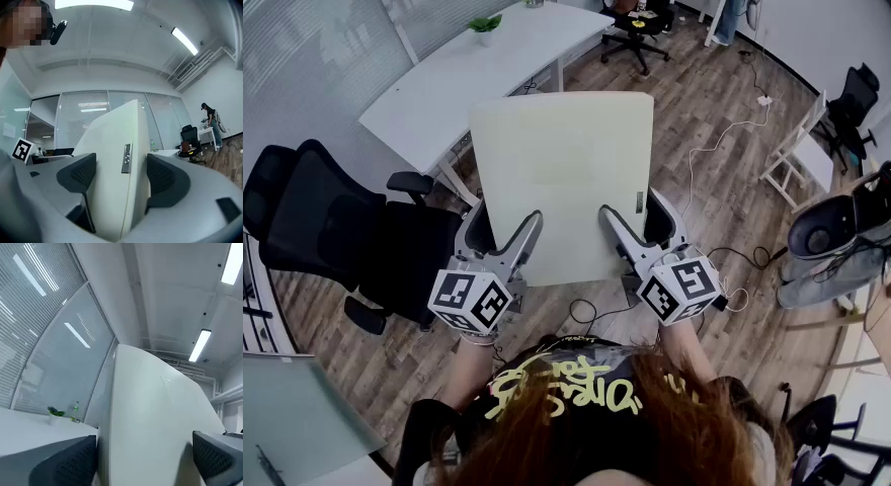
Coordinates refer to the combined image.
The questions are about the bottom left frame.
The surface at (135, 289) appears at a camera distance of 2.29 meters.
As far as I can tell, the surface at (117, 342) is 2.27 meters from the camera.
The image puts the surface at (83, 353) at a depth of 1.49 meters.
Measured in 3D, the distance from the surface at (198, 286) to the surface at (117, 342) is 1.91 meters.
